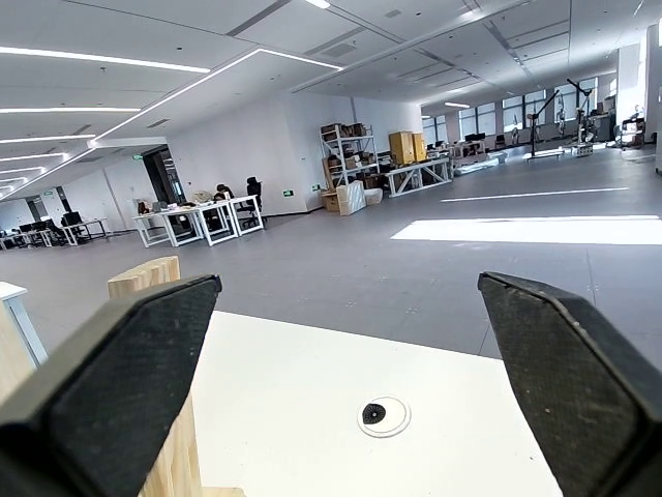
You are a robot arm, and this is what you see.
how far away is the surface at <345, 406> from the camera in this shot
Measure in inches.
~14.5 inches.
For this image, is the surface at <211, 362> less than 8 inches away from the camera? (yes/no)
No.
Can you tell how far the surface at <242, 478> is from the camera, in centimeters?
~30.5 centimeters.
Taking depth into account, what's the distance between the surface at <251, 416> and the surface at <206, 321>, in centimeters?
~34.6 centimeters.
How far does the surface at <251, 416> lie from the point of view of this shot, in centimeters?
~38.3 centimeters.
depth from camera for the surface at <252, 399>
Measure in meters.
~0.412 meters.
